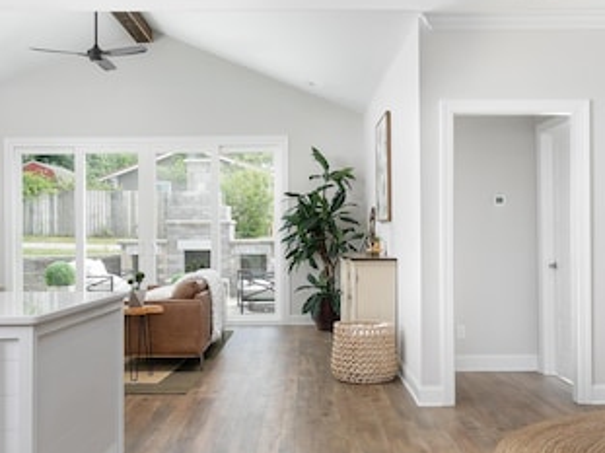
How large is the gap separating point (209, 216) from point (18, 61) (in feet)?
9.54

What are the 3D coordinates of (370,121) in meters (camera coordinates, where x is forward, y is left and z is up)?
(8.22, -0.79, 1.21)

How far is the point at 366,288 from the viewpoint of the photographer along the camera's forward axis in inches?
236

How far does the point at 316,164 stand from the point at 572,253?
14.9 ft

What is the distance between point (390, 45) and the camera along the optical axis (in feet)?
18.6

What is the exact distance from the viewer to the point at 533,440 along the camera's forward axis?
383 centimetres

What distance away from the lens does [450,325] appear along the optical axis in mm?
4705

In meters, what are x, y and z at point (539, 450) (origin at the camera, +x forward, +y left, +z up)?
(3.66, -1.23, -1.16)

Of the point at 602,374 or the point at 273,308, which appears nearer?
the point at 602,374

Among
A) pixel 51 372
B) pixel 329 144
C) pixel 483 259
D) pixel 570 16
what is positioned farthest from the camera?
pixel 329 144

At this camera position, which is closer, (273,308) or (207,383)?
(207,383)

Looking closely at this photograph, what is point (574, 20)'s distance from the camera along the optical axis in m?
4.71

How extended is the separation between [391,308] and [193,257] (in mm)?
3744

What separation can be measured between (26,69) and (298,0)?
18.4ft

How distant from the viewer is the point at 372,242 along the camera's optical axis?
7394 millimetres

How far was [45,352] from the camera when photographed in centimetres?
259

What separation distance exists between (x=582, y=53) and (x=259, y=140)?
485 cm

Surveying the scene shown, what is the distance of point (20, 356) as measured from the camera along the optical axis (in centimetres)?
243

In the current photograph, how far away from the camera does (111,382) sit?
134 inches

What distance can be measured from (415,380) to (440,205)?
1.24m

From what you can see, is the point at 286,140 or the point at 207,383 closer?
the point at 207,383

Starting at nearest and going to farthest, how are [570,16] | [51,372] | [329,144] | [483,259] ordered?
[51,372], [570,16], [483,259], [329,144]

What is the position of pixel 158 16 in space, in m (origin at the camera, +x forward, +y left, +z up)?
(7.93, 1.59, 2.33)
